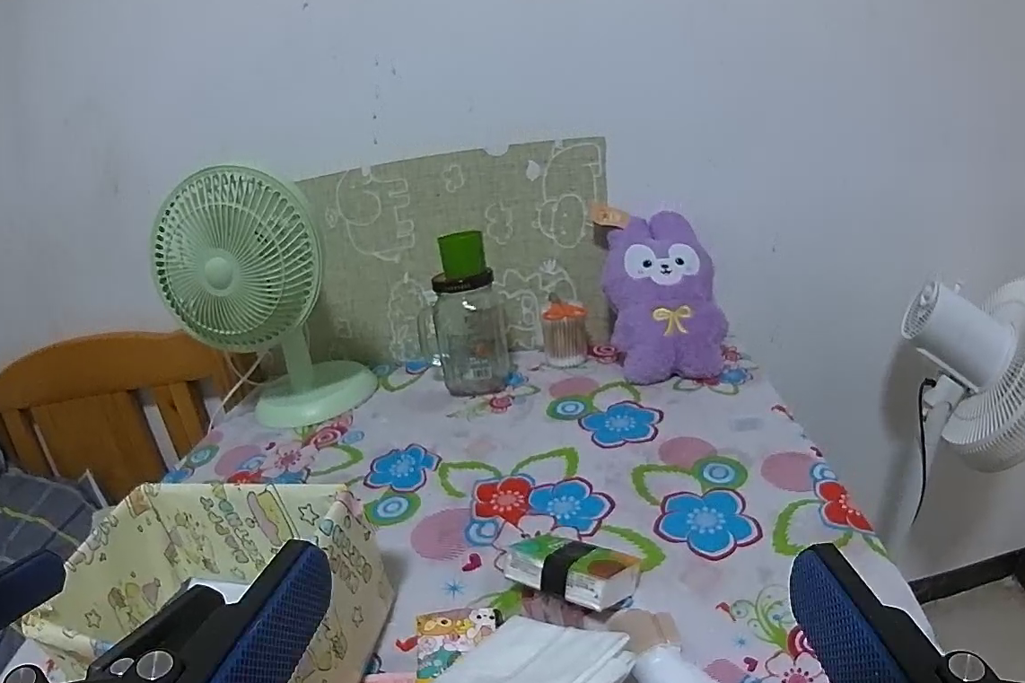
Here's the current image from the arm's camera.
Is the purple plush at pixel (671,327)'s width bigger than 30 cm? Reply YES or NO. NO.
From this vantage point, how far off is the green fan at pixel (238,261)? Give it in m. Approximately 0.495 m.
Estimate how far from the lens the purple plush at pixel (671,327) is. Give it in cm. Approximately 61.6 cm.
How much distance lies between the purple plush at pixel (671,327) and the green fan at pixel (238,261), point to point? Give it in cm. Approximately 48.1 cm.
